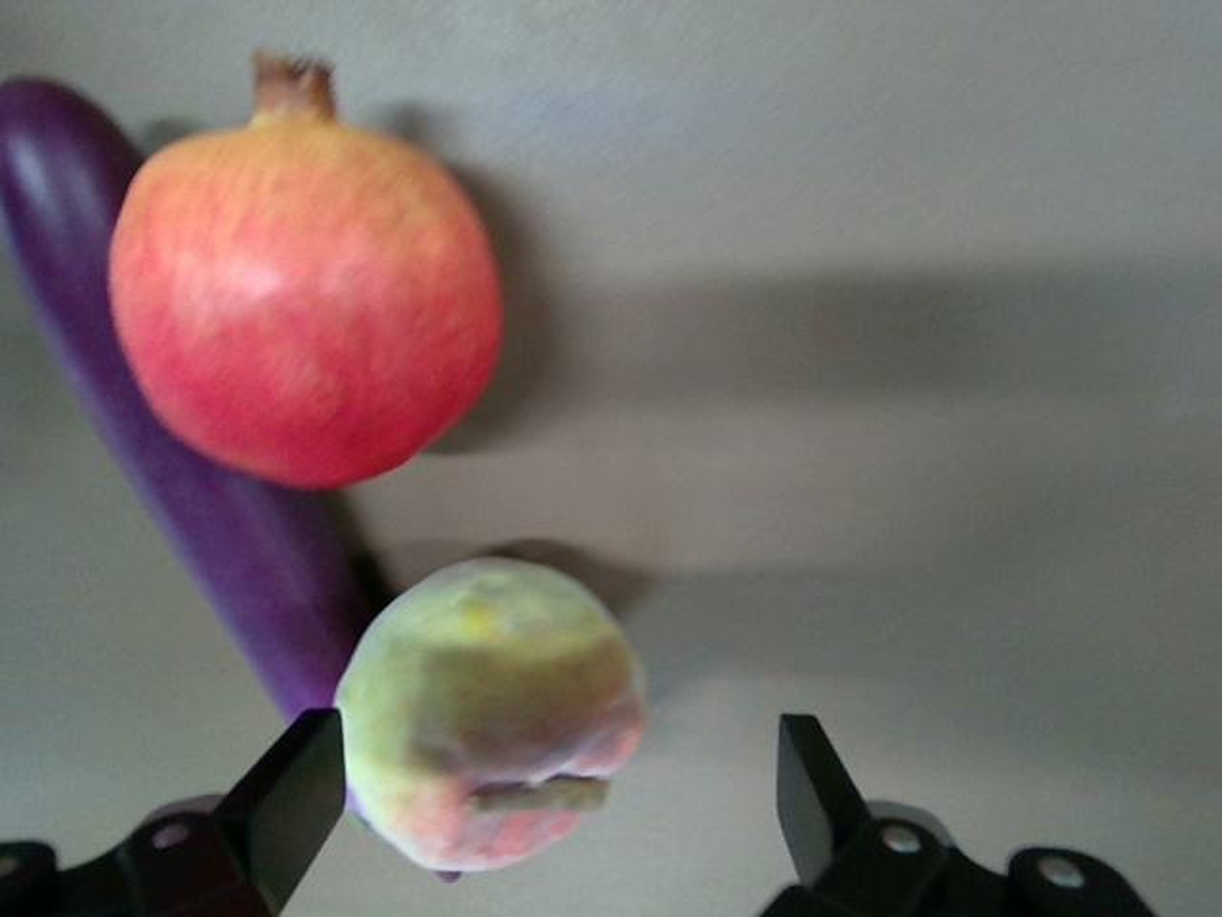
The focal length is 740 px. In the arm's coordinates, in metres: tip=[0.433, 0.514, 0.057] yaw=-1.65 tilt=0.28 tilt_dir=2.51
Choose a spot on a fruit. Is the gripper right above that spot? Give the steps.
Fruit: at (489, 702)
Where the gripper would land: (574, 706)
Gap right in the picture ≈ -0.017 m
Gap up in the picture ≈ 0.005 m
Picture right, in the arm's axes = (cos(yaw), sin(yaw)) = (cos(-1.65), sin(-1.65)) = (-0.079, -0.997)
Picture up, in the arm's axes = (-sin(yaw), cos(yaw)) = (0.997, -0.079)
Move = gap right × picture right + gap up × picture up = -0.017 × (-0.079, -0.997) + 0.005 × (0.997, -0.079) = (0.006, 0.017) m
Target = tip + move = (0.433, 0.514) + (0.006, 0.017) = (0.439, 0.531) m
Length of the move = √(0.006² + 0.017²) = 0.018 m
Lined up (within 0.02 m)? 0.018 < 0.02, so yes
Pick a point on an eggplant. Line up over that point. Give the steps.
Eggplant: at (256, 543)
Where the gripper would land: (574, 706)
Gap right in the picture ≈ -0.089 m
Gap up in the picture ≈ 0.025 m
Picture right, in the arm's axes = (cos(yaw), sin(yaw)) = (cos(-1.65), sin(-1.65)) = (-0.079, -0.997)
Picture up, in the arm's axes = (-sin(yaw), cos(yaw)) = (0.997, -0.079)
Move = gap right × picture right + gap up × picture up = -0.089 × (-0.079, -0.997) + 0.025 × (0.997, -0.079) = (0.032, 0.087) m
Target = tip + move = (0.433, 0.514) + (0.032, 0.087) = (0.465, 0.601) m
Length of the move = √(0.032² + 0.087²) = 0.093 m
Already lined up (within 0.02 m)? 0.093 ≥ 0.02, so no
